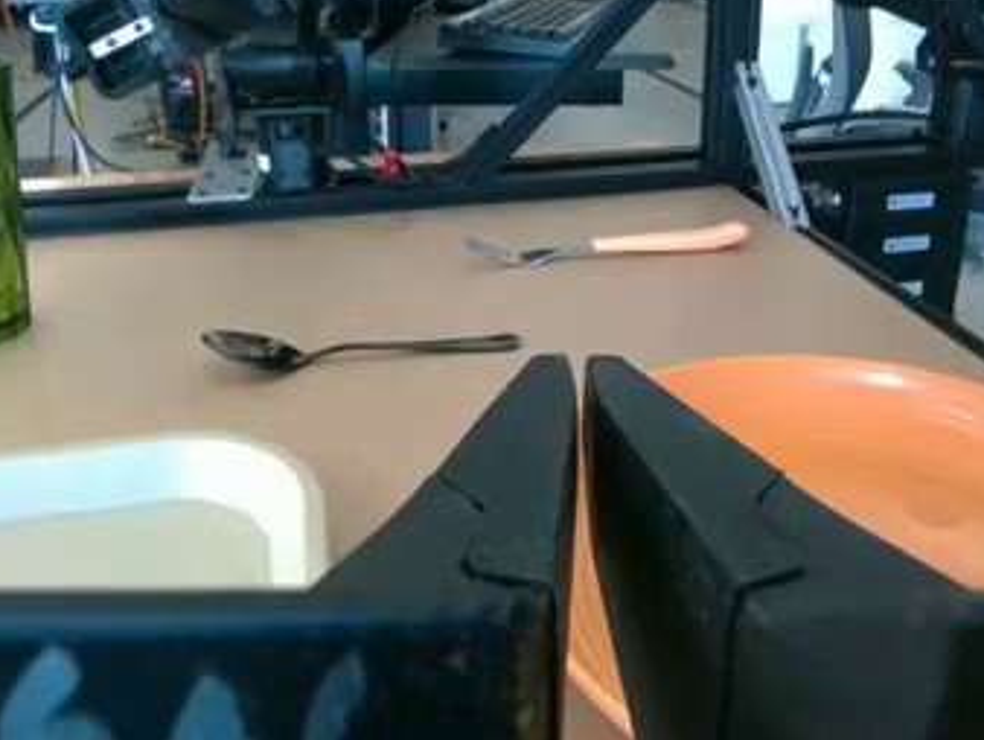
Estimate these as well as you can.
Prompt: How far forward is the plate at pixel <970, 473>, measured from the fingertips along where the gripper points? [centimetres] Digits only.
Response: 24.3

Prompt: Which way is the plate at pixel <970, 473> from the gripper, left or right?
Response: right

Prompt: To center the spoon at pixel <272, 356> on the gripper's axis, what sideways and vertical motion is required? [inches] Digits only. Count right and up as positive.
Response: (-5.1, -7.1)

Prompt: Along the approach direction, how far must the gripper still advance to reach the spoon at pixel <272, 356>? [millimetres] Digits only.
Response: 356

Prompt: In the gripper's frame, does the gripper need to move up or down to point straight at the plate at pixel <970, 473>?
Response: down

